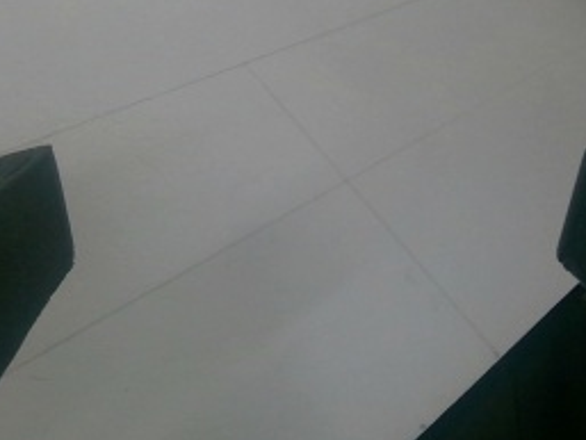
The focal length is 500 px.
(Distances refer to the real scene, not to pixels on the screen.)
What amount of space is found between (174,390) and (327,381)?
0.060 m

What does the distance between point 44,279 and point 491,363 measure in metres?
0.197

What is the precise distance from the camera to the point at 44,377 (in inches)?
7.02

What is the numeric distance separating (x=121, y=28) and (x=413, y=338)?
226 millimetres

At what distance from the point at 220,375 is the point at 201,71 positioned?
16.3 cm

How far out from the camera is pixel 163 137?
0.243 m

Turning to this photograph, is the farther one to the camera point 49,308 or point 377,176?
point 377,176

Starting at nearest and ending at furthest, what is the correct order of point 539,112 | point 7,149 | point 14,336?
1. point 14,336
2. point 7,149
3. point 539,112

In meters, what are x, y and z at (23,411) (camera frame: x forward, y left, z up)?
(0.171, 0.094, -0.067)

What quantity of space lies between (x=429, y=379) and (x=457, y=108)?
165 mm

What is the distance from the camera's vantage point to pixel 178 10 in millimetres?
291

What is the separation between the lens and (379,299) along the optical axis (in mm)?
224

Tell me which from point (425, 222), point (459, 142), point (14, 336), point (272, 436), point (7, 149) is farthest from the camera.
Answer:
point (459, 142)

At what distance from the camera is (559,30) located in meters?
0.362

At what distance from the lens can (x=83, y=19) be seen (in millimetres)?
272

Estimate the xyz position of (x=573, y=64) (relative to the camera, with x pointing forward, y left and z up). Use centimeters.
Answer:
(34.5, -19.5, 10.8)

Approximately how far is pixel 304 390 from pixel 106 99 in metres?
0.170

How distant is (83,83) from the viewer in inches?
9.82

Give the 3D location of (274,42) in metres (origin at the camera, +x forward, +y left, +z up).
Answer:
(0.294, 0.011, 0.107)

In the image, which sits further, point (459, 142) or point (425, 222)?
point (459, 142)

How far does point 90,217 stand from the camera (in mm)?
213

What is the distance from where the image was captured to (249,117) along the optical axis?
10.27 inches

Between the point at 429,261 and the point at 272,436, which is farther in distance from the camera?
the point at 429,261
